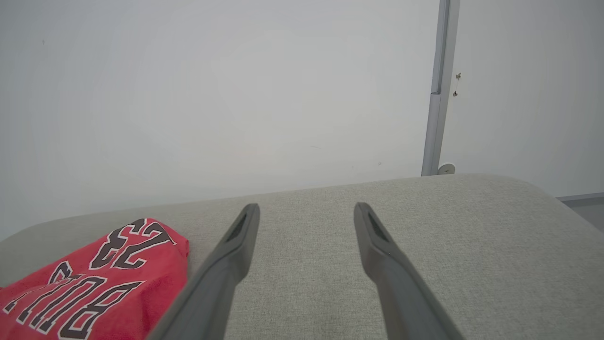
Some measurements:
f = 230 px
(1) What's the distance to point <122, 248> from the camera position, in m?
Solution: Approximately 0.28 metres
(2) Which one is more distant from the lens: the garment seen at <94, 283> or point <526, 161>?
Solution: Point <526, 161>
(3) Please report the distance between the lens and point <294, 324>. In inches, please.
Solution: Approximately 9 inches
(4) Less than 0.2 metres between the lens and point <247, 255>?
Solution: Yes
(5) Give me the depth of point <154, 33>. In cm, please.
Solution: Approximately 46 centimetres
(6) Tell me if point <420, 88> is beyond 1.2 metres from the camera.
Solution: No
